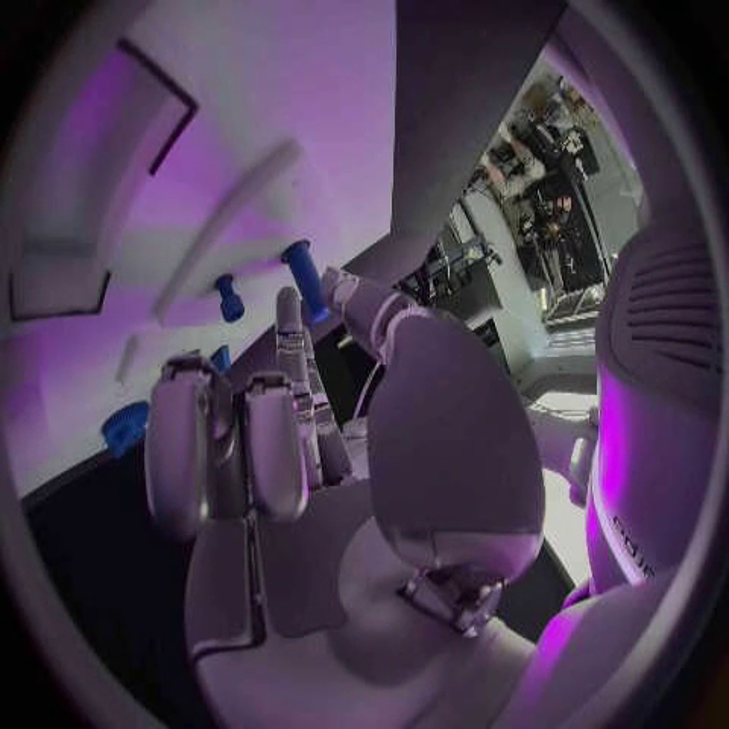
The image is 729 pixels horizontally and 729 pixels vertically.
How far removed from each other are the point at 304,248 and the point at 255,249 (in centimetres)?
3.2

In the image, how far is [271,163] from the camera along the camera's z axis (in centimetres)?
6.3

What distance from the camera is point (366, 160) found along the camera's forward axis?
0.094 m

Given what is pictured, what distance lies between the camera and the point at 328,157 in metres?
0.079

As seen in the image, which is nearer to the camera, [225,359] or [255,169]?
[255,169]

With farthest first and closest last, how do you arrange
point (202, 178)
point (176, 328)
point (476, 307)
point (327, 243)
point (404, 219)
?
point (476, 307)
point (404, 219)
point (327, 243)
point (176, 328)
point (202, 178)

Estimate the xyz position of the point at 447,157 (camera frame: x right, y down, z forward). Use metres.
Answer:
(0.074, -0.139, 0.129)

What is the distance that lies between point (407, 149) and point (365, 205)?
0.151 feet

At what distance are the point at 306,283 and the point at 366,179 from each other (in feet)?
0.219

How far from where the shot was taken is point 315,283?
0.405 ft

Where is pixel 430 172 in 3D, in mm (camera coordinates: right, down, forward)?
(62, -133, 142)

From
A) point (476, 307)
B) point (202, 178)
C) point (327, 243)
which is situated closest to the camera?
point (202, 178)

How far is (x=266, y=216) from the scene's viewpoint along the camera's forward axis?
0.279 feet

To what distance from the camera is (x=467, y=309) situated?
53.18 inches

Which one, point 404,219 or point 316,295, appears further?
point 404,219

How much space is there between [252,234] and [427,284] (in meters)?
0.773

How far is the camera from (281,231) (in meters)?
0.103

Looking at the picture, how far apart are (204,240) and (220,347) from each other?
4.88 inches

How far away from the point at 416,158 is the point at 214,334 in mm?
194

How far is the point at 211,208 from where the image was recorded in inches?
2.43

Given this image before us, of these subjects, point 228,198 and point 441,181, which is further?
point 441,181

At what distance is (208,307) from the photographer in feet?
0.367

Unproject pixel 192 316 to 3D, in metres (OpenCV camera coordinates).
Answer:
(-0.109, -0.025, 0.106)
